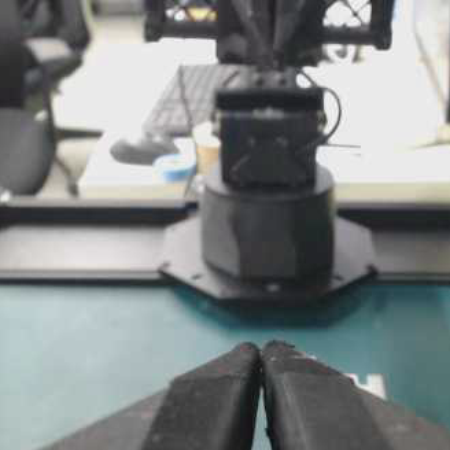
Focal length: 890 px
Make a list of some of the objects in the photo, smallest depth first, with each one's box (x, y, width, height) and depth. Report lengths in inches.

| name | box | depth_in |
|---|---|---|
| white object | [78, 130, 114, 70] | 42.4 |
| blue plastic lid | [154, 154, 42, 28] | 43.0 |
| computer mouse | [110, 133, 68, 33] | 45.0 |
| black computer keyboard | [144, 64, 97, 73] | 49.8 |

